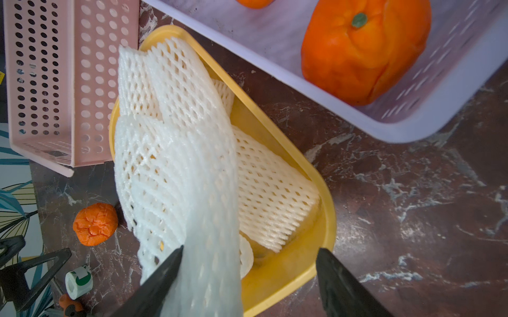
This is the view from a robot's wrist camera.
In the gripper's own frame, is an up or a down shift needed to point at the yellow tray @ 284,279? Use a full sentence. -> For pointing at the yellow tray @ 284,279, the required vertical shift in gripper coordinates is down.
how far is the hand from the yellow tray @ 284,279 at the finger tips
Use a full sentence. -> The gap from the gripper tips to the yellow tray @ 284,279 is around 0.061 meters.
